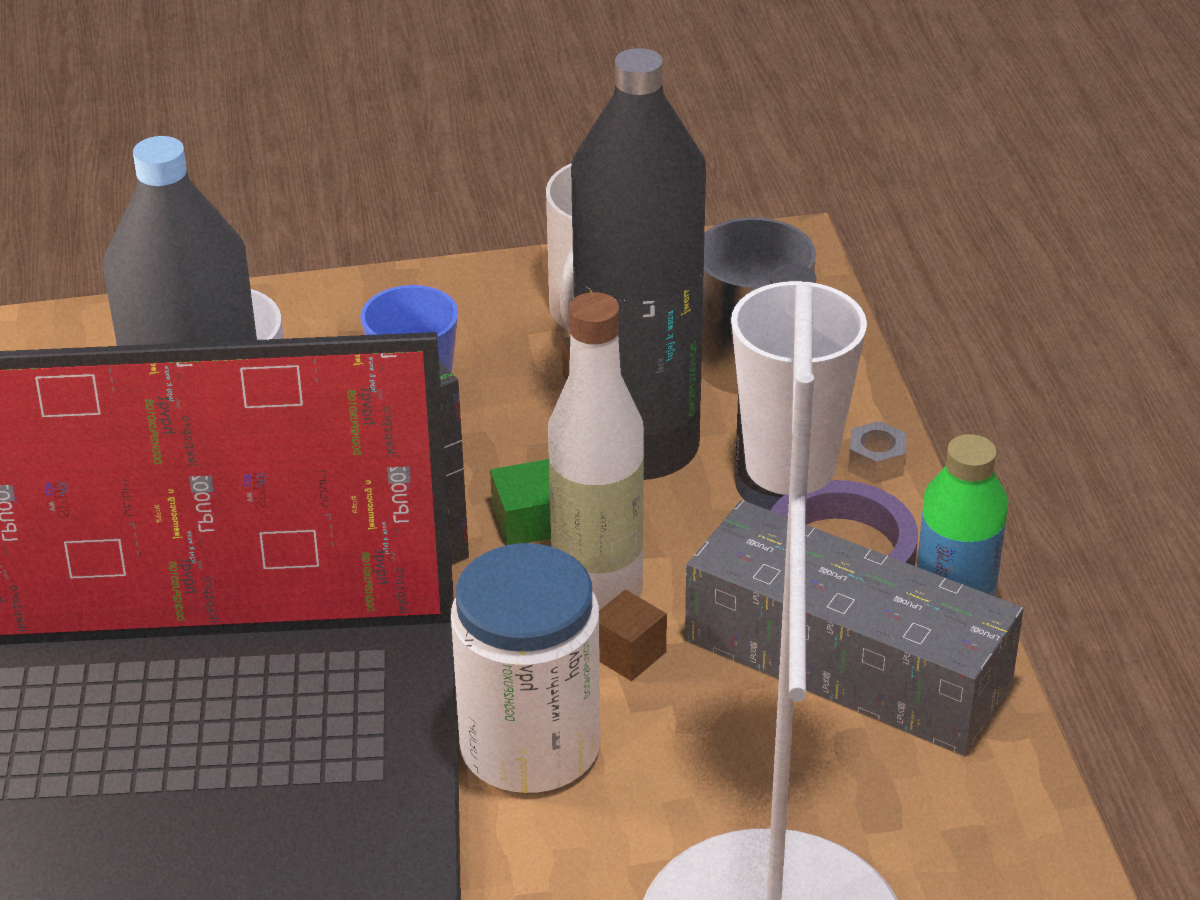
what depth is the bottle at (646, 252) at
Answer: It's 1.55 metres away.
Which object has the greater depth, the spot at (262, 321) or the box at (858, 627)?
Answer: My answer is the spot at (262, 321).
What distance is the spot at (795, 613) from the camera at?
Answer: Depth: 1.03 metres.
Is the jar at (527, 667) nearer to the point the photo was taken from than the spot at (1011, 585)? Yes or no?
Answer: Yes.
Would you say the spot at (60, 774) is behind the spot at (709, 137), depth-wise, from the camera's view? Yes or no?
Answer: No.
